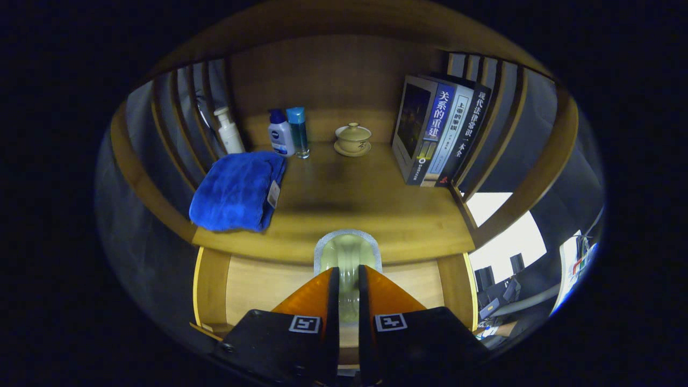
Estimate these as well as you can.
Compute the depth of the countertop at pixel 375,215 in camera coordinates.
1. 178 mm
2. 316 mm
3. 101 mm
2.
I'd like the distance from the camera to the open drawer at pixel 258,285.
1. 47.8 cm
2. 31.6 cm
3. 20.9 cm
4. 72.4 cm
2.
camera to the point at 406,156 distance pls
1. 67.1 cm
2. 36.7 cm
2.
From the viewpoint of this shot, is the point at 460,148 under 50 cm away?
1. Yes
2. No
1.
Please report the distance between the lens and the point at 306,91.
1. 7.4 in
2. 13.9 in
2.
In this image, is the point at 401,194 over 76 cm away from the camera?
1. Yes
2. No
2.
